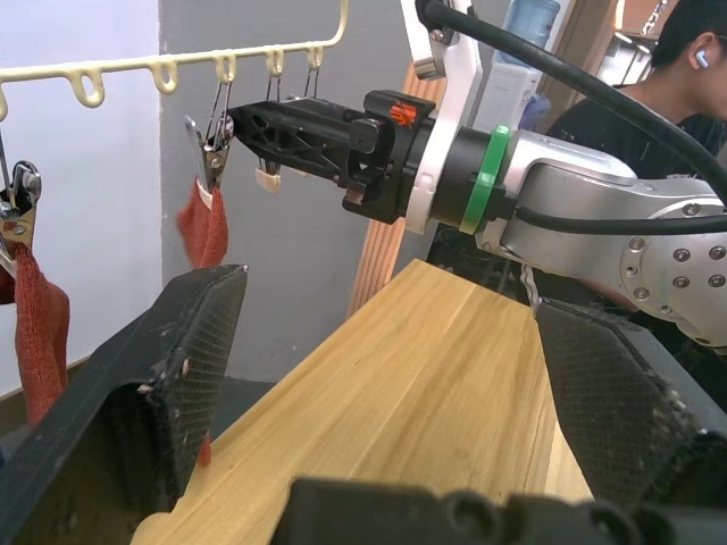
Quick sanity check: the surface at 190,302 more than 10 centimetres out from the camera?
Answer: no
I'm trying to figure out how much farther back the surface at 668,75 is than the surface at 163,303. Any idea? No need to be exact.
Answer: approx. 77 centimetres
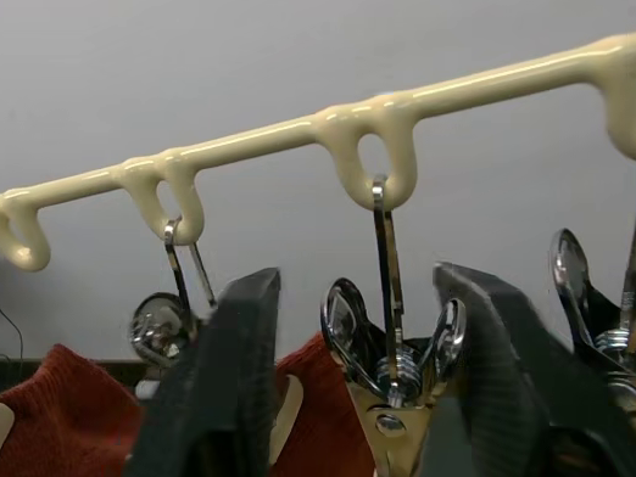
Quick sanity check: the surface at 531,73 more than 6.1 centimetres out from the camera?
Answer: yes
